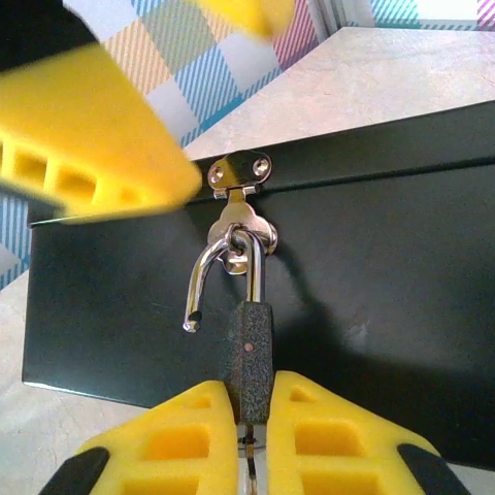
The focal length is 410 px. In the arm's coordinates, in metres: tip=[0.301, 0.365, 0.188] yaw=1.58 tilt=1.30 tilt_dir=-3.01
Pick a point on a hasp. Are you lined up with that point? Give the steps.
Hasp: at (240, 213)
Spot straight below the gripper: (250, 401)
Error right in the image: about 0.002 m
Error up in the image: about 0.054 m
Image right, in the arm's axes = (cos(yaw), sin(yaw)) = (cos(1.58), sin(1.58)) = (-0.009, 1.000)
Image up, in the arm's axes = (-sin(yaw), cos(yaw)) = (-1.000, -0.009)
Move = error right * image right + error up * image up = 0.002 * (-0.009, 1.000) + 0.054 * (-1.000, -0.009) = (-0.054, 0.002) m
Target = tip + move = (0.301, 0.365) + (-0.054, 0.002) = (0.247, 0.367) m
Distance to move = sqrt((-0.054)^2 + 0.002^2) = 0.054 m
Lined up (within 0.02 m)? 0.054 >= 0.02, so no
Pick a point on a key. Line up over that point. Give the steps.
Key: at (251, 459)
Spot straight below the gripper: (250, 401)
Error right in the image: about 0.002 m
Error up in the image: about -0.014 m
Image right, in the arm's axes = (cos(yaw), sin(yaw)) = (cos(1.58), sin(1.58)) = (-0.009, 1.000)
Image up, in the arm's axes = (-sin(yaw), cos(yaw)) = (-1.000, -0.009)
Move = error right * image right + error up * image up = 0.002 * (-0.009, 1.000) + (-0.014) * (-1.000, -0.009) = (0.014, 0.002) m
Target = tip + move = (0.301, 0.365) + (0.014, 0.002) = (0.315, 0.367) m
Distance to move = sqrt(0.014^2 + 0.002^2) = 0.014 m
Lined up before the move (within 0.02 m)? 0.014 < 0.02, so yes
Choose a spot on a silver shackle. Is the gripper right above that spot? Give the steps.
Silver shackle: at (196, 284)
Spot straight below the gripper: (250, 401)
Error right in the image: about -0.013 m
Error up in the image: about 0.033 m
Image right, in the arm's axes = (cos(yaw), sin(yaw)) = (cos(1.58), sin(1.58)) = (-0.009, 1.000)
Image up, in the arm's axes = (-sin(yaw), cos(yaw)) = (-1.000, -0.009)
Move = error right * image right + error up * image up = -0.013 * (-0.009, 1.000) + 0.033 * (-1.000, -0.009) = (-0.033, -0.013) m
Target = tip + move = (0.301, 0.365) + (-0.033, -0.013) = (0.268, 0.352) m
Distance to move = sqrt((-0.033)^2 + (-0.013)^2) = 0.035 m
Lined up (within 0.02 m)? 0.035 >= 0.02, so no
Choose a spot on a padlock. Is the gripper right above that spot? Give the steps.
Padlock: at (251, 345)
Spot straight below the gripper: (250, 401)
Error right in the image: about 0.005 m
Error up in the image: about 0.007 m
Image right, in the arm's axes = (cos(yaw), sin(yaw)) = (cos(1.58), sin(1.58)) = (-0.009, 1.000)
Image up, in the arm's axes = (-sin(yaw), cos(yaw)) = (-1.000, -0.009)
Move = error right * image right + error up * image up = 0.005 * (-0.009, 1.000) + 0.007 * (-1.000, -0.009) = (-0.007, 0.005) m
Target = tip + move = (0.301, 0.365) + (-0.007, 0.005) = (0.294, 0.370) m
Distance to move = sqrt((-0.007)^2 + 0.005^2) = 0.009 m
Lined up (within 0.02 m)? 0.009 < 0.02, so yes
